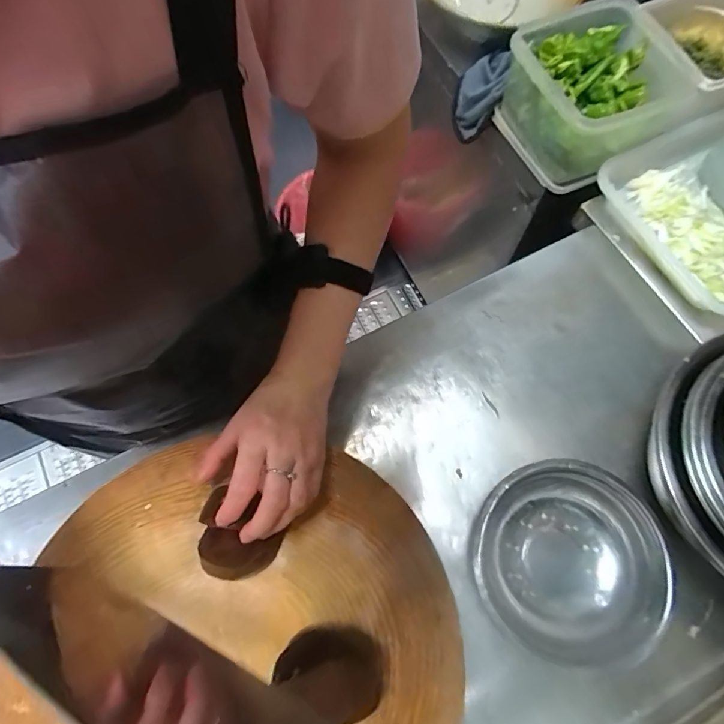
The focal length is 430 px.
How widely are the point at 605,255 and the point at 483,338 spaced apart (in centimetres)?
23.6

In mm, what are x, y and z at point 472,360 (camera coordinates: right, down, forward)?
(137, 1, 523)

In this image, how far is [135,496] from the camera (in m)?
0.384

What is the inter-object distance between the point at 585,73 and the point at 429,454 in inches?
22.20

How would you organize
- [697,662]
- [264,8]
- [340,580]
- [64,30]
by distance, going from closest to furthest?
[64,30] → [264,8] → [340,580] → [697,662]

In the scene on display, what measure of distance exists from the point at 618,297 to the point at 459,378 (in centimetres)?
27.4

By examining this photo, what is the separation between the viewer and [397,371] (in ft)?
1.737

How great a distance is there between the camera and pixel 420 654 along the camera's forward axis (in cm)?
32.4

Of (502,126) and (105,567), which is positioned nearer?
(105,567)

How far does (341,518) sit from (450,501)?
152mm

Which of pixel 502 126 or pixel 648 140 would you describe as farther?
pixel 502 126

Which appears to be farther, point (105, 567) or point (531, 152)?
point (531, 152)

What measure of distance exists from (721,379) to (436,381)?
0.280m

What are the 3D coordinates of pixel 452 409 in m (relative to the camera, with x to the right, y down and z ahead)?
(0.108, 0.058, 0.506)

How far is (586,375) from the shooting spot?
51.6 cm

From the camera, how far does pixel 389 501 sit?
37.0cm

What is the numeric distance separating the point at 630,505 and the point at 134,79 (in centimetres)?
49.2

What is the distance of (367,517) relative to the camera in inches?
14.43

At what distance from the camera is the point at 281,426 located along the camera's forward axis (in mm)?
347

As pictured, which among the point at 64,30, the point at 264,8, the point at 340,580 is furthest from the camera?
the point at 340,580

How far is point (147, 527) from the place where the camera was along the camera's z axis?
0.371 m

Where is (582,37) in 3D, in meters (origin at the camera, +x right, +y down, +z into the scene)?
(0.300, -0.437, 0.600)

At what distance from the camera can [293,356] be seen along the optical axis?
1.244 feet
